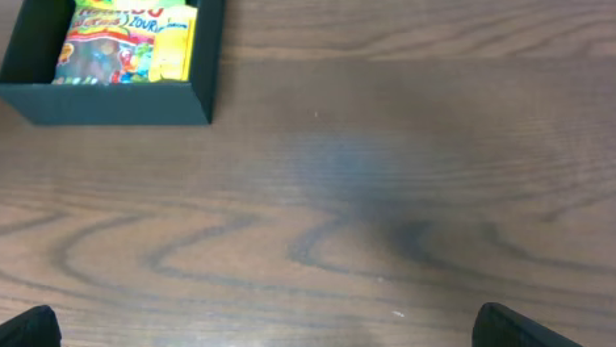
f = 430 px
Along the camera's viewing axis, the spot at column 610, row 300 is 0.38 m out.
Along the camera's viewing axis, the spot at column 381, row 62 is 0.47 m out.
Along the camera's viewing axis, the spot at column 570, row 90 is 0.46 m out.
